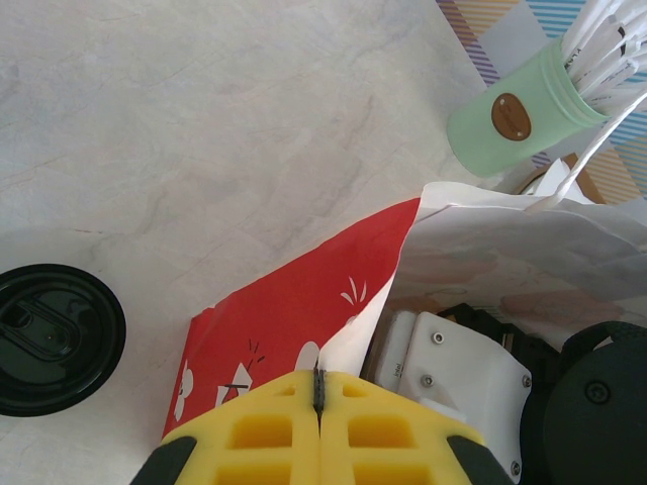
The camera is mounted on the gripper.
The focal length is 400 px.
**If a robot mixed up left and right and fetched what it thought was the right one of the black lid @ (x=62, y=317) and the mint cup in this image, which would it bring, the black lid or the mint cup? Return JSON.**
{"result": "the black lid"}

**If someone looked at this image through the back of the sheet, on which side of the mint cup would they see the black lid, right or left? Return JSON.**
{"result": "right"}

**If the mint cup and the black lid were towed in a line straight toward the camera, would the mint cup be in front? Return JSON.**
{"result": "no"}

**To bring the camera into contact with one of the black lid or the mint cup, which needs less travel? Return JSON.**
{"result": "the black lid"}

